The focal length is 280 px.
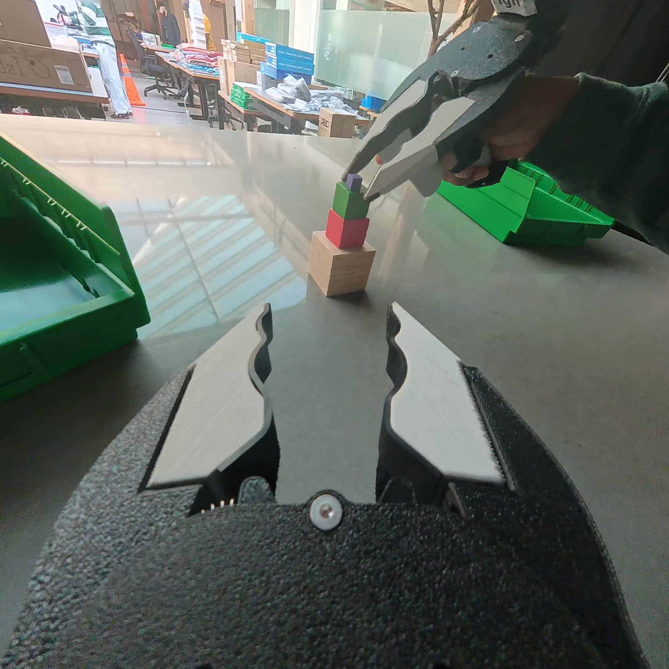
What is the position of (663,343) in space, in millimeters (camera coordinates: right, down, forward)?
(403, 10, 344)

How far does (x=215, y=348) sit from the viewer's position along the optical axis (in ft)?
0.331

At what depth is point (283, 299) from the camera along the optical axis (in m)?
0.293

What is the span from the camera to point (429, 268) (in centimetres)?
38.8

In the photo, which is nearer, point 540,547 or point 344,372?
point 540,547

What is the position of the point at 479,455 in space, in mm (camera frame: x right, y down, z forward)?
(34, 29, 66)

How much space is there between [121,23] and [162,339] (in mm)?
7687

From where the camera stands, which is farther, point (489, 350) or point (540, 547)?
point (489, 350)

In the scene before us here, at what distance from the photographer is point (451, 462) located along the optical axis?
65 millimetres

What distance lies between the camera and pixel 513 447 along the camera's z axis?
6.8cm

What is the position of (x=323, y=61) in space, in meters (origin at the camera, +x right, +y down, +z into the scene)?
(-0.191, -4.754, 4.894)

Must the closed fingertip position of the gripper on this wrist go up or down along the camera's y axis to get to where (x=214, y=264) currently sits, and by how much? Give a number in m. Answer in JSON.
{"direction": "up", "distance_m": 0.065}

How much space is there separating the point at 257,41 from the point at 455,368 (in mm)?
4561

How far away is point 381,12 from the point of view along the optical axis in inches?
155.35

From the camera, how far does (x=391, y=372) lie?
4.38 inches

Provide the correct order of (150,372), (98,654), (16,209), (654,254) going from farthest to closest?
(654,254), (16,209), (150,372), (98,654)

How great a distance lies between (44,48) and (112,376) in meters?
2.500

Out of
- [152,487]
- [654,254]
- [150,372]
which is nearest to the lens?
[152,487]

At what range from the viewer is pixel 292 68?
100.44 inches

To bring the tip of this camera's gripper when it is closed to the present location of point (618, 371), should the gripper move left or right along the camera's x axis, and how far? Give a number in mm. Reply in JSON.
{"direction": "right", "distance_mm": 296}

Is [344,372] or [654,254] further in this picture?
[654,254]

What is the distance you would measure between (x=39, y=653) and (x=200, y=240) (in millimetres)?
369

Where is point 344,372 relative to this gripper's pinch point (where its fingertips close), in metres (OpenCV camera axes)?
(0.009, 0.046, 0.084)

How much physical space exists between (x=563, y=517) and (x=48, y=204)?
1.094 feet

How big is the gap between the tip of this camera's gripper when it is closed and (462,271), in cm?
31.4

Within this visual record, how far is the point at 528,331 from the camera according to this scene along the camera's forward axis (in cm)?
31.9

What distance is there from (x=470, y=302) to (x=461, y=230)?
0.238 meters
